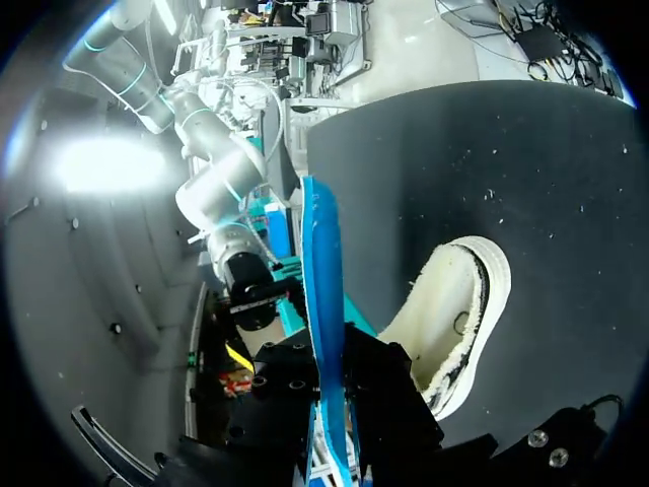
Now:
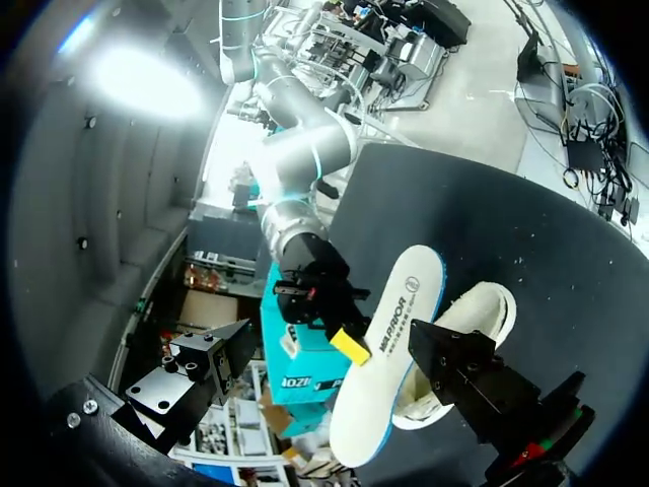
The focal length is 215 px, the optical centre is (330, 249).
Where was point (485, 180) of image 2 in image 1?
[413, 110]
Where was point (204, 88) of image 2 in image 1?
[163, 141]
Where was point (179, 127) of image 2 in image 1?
[159, 186]
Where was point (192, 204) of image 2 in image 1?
[202, 248]
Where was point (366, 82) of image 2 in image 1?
[308, 68]
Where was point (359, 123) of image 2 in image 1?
[310, 109]
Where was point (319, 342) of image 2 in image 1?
hidden
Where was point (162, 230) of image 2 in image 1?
[185, 283]
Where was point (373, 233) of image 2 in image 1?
[341, 219]
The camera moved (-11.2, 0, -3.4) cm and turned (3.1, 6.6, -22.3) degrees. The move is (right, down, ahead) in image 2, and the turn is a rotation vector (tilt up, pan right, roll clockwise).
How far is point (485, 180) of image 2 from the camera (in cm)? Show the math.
In image 1: (413, 110)
Lens distortion: too large to triangulate
Estimated depth ≈ 25.3 cm
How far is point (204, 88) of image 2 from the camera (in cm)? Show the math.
In image 1: (163, 141)
Lens distortion: too large to triangulate
Estimated depth ≈ 275.0 cm
